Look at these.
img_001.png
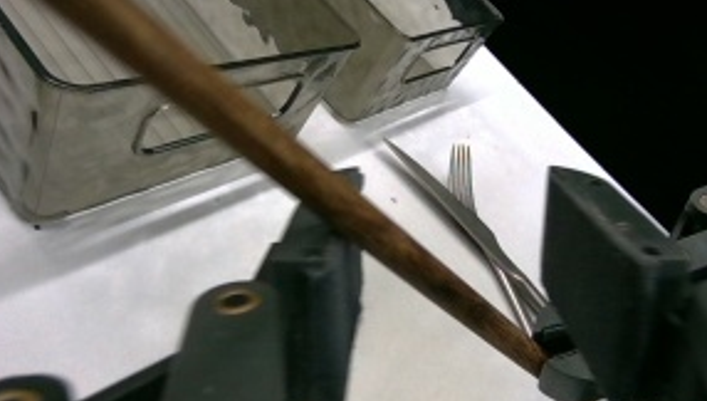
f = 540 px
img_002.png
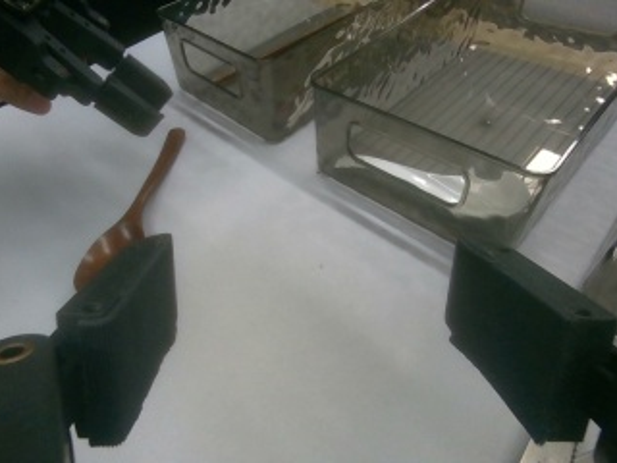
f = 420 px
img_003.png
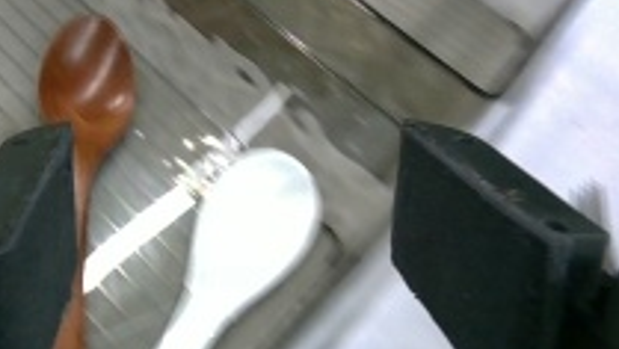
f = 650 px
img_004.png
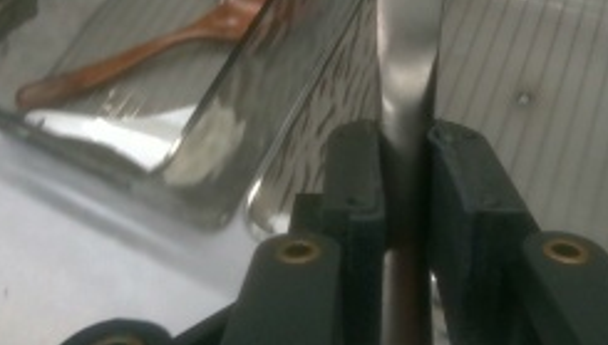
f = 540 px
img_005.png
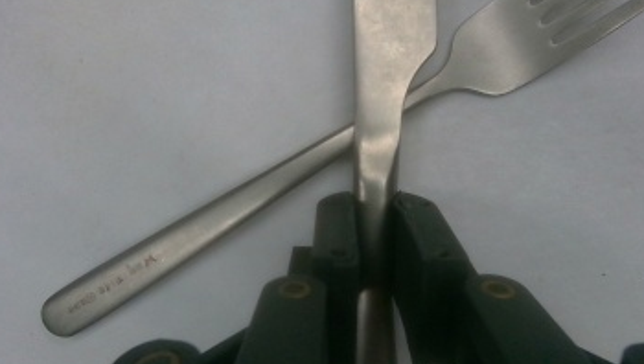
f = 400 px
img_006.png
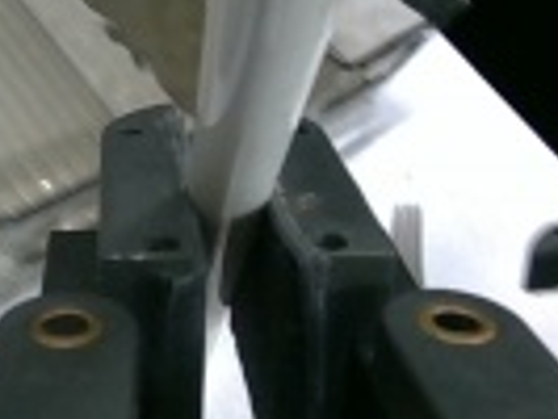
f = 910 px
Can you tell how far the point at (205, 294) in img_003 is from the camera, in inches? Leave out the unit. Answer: 9.3
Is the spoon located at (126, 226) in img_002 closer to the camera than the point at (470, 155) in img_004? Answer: nope
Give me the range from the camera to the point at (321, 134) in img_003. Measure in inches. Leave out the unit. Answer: 12.0
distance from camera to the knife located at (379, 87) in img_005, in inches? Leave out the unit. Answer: 3.4
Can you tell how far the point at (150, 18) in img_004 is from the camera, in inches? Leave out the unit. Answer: 13.1
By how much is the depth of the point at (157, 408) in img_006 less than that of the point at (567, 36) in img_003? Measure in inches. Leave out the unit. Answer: 12.7
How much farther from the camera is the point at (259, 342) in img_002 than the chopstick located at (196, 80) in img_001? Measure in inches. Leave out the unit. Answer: 7.1
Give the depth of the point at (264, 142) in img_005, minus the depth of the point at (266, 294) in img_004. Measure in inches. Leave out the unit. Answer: 2.0
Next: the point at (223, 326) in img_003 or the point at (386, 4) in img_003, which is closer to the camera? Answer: point at (223, 326) in img_003
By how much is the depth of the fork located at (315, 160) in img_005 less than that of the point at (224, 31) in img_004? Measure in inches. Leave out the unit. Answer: 7.5
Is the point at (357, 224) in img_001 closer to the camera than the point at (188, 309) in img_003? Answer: yep
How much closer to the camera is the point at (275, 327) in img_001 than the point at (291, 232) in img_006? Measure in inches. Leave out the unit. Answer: 0.8
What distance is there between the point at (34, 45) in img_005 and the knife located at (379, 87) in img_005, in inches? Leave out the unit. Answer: 3.9
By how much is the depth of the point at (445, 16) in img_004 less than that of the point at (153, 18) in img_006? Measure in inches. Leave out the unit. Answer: 2.3
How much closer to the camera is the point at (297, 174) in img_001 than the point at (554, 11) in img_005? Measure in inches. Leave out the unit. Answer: 1.5
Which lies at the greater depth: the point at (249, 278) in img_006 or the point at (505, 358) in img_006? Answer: point at (249, 278) in img_006
